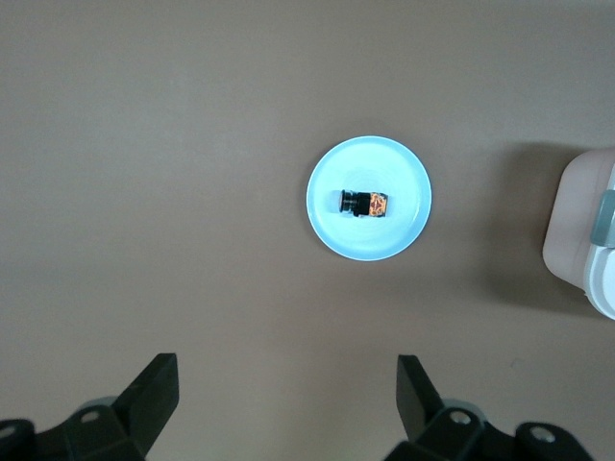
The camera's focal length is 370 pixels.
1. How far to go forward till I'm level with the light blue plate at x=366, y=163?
413 mm
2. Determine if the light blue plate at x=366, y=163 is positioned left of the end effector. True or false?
false
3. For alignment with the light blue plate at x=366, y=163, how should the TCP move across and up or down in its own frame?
94 mm right, then 134 mm up
